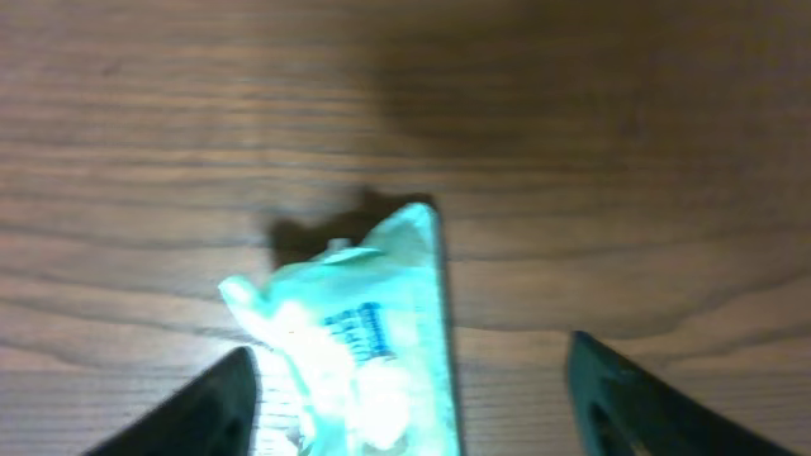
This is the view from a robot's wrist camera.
1. Horizontal alignment with the teal packet requires moving which way, left or right?
The teal packet? left.
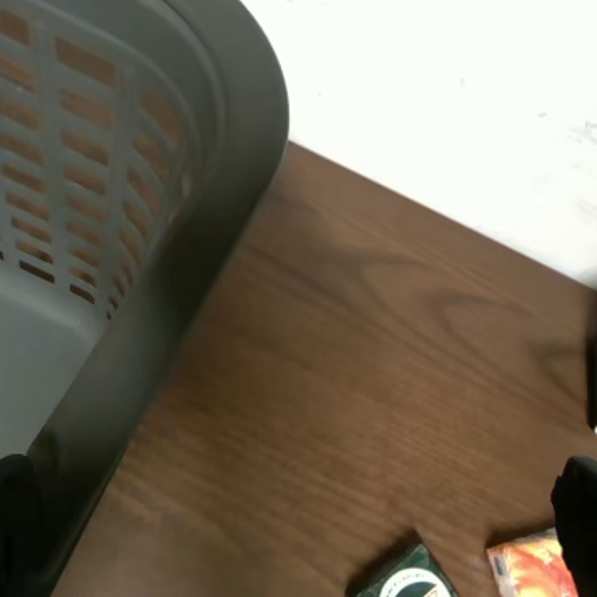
2. Horizontal alignment with the green packet requires moving which way, left or right?
The green packet? right.
